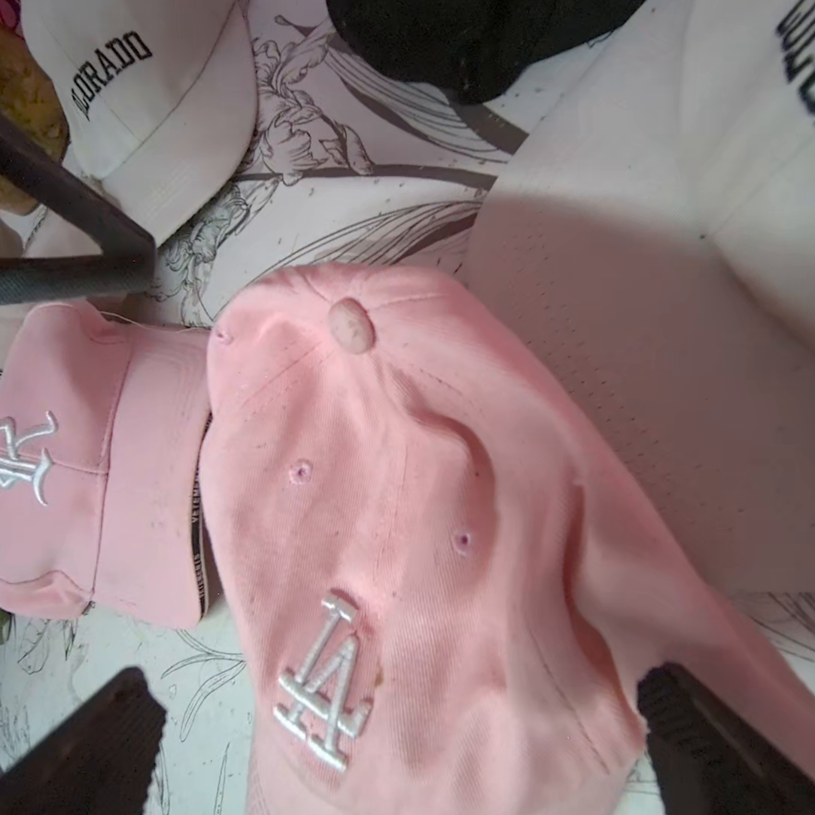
**Determine if the end effector, advanced 0.3 m along its pointing direction, would still be short of the pink cap @ <75, 497>. Format: JSON**
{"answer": false}

**Align with the pink cap @ <75, 497>: left or right? Format: JSON**
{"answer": "left"}

